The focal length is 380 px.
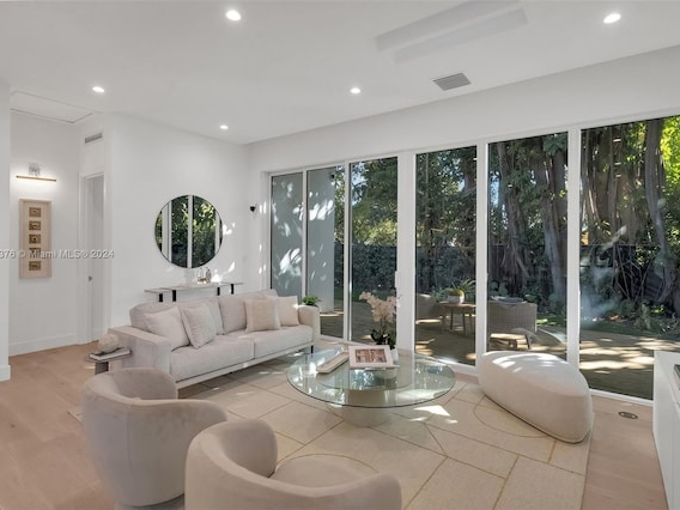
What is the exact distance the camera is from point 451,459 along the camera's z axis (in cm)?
247

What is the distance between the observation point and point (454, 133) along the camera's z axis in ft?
13.8

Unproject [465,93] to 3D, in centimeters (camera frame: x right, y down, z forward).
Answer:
(135, -173, 406)

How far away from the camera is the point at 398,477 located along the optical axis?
7.46ft

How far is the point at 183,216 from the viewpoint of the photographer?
5.35 metres

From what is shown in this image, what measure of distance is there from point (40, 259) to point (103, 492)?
3.98 m

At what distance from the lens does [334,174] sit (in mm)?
5454

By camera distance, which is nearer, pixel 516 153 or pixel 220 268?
pixel 516 153

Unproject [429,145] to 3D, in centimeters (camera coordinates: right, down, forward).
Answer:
(104, -128, 440)

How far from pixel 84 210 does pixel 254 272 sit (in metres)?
2.50

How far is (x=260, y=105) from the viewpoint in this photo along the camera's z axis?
14.6 feet

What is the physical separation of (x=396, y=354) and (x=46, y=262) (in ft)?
15.5

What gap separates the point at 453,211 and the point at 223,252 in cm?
349

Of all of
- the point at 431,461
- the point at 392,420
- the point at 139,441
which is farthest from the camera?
the point at 392,420

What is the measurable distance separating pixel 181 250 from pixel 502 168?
14.0 ft

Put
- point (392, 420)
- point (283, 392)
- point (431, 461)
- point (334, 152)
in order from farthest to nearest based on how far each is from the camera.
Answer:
point (334, 152)
point (283, 392)
point (392, 420)
point (431, 461)

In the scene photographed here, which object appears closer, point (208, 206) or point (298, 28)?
point (298, 28)

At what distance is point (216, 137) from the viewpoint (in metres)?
5.73

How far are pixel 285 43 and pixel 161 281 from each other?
3.54 meters

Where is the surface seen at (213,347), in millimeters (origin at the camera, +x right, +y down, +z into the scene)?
(-1174, 863, 3531)

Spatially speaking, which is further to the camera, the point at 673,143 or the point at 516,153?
the point at 516,153

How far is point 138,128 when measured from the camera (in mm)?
4849

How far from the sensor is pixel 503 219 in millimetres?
4015
